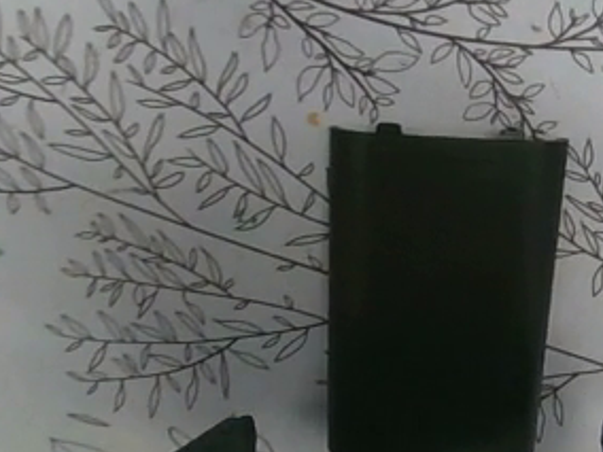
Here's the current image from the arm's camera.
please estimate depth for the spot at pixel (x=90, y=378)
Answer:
Its depth is about 166 mm.
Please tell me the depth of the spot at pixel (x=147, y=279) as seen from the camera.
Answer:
The depth is 157 mm.
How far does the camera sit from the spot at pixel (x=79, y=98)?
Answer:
About 147 mm from the camera.
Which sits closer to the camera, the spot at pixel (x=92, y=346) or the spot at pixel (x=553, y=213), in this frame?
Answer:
The spot at pixel (x=553, y=213), by the look of it.
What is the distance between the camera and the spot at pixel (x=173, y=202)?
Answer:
Depth: 151 mm.
